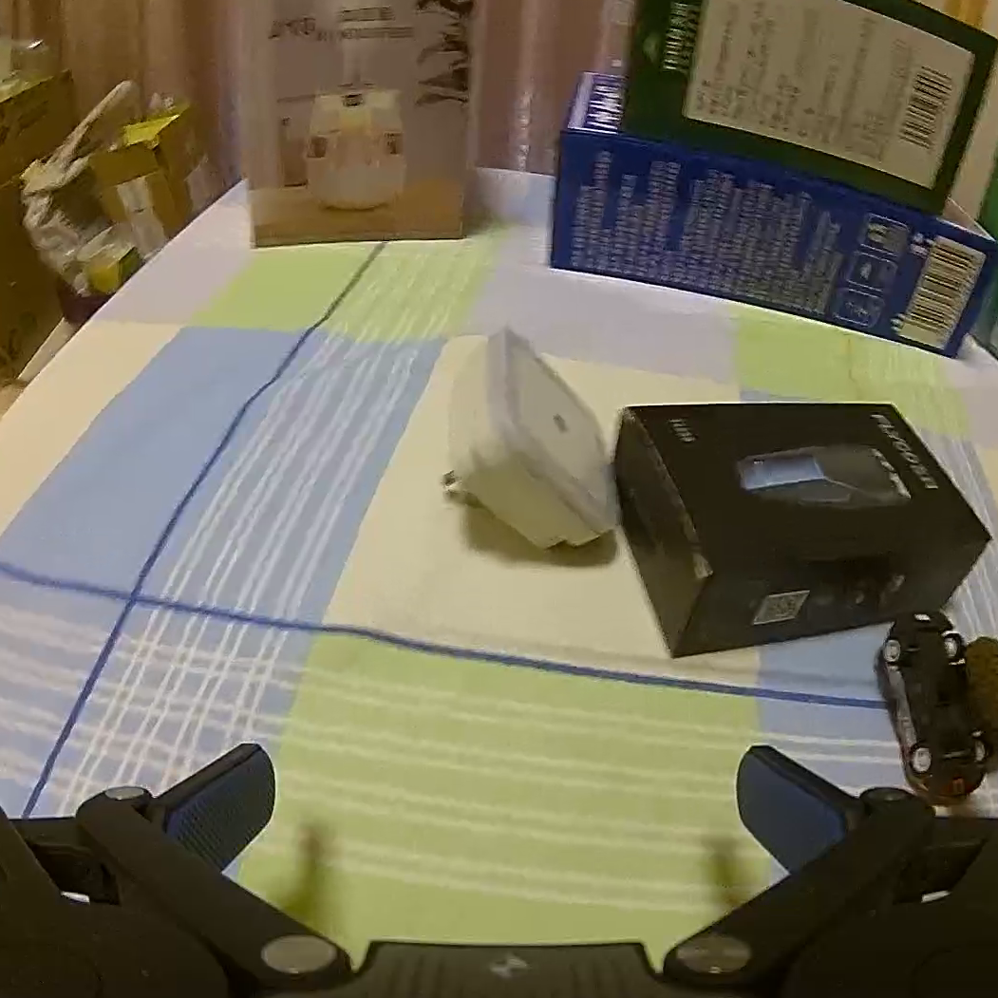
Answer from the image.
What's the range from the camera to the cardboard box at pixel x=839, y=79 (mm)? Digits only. 274
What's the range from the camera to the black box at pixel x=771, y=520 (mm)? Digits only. 209
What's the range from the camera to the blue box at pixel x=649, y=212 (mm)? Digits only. 356
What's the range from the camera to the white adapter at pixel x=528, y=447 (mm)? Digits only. 211
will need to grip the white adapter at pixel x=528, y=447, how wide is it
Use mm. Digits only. 70
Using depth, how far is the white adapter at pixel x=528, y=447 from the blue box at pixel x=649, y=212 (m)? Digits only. 0.234
